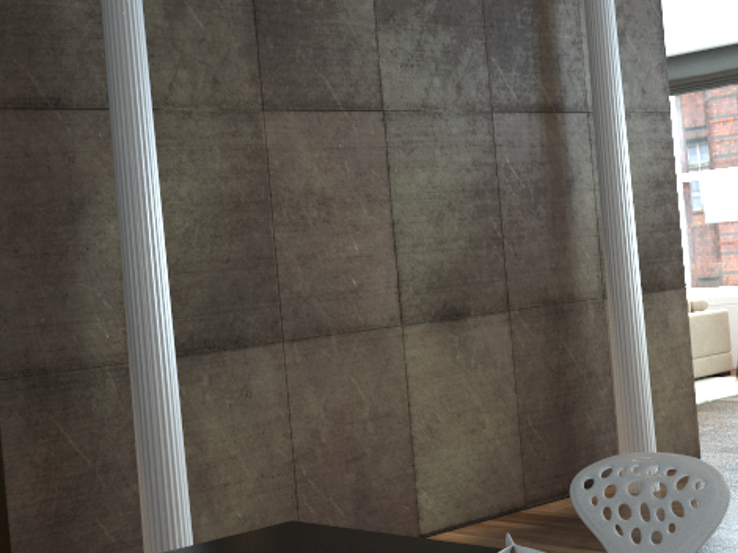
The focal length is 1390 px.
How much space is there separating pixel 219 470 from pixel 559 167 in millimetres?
2654

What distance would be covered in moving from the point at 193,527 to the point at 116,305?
3.17 feet

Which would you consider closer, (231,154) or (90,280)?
(90,280)

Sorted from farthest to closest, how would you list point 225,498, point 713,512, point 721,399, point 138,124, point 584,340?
point 721,399
point 584,340
point 225,498
point 138,124
point 713,512

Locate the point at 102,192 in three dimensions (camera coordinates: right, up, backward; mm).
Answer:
(-1044, 330, -5430)

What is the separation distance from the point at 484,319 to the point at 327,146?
4.18 ft

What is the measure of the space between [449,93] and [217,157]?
147 centimetres

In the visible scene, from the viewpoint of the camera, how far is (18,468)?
513cm

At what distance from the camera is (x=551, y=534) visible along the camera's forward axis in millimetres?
6394

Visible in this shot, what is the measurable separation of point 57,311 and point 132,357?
1.13ft

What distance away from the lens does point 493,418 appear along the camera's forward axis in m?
6.90

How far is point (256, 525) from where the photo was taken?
587cm

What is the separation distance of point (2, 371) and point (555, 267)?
320cm

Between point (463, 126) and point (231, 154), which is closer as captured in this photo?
point (231, 154)

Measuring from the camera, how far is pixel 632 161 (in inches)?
306

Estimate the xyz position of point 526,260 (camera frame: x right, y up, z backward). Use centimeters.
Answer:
(80, 8, -713)

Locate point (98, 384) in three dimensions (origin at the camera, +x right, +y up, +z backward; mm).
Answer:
(-1050, -417, -5379)

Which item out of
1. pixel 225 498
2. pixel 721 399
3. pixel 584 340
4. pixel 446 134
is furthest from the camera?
pixel 721 399

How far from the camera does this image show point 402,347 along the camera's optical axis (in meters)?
6.50

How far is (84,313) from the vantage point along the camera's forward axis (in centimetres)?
535

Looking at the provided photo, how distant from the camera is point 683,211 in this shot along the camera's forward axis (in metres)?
13.6

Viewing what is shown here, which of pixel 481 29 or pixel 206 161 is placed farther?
pixel 481 29

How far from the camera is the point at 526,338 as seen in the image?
7.10 meters
